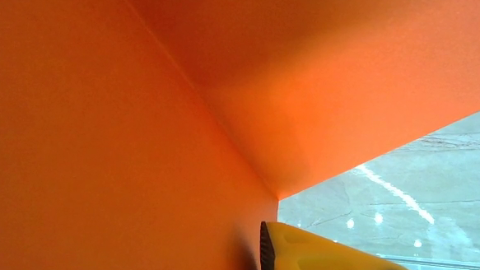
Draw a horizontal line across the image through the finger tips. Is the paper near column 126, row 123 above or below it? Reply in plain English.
The paper near column 126, row 123 appears above the finger tips in the image.
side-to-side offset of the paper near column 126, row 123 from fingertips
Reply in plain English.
Roughly 0.022 m to the left.
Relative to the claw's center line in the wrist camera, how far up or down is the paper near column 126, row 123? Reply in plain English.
Shift 0.044 m up to line up.
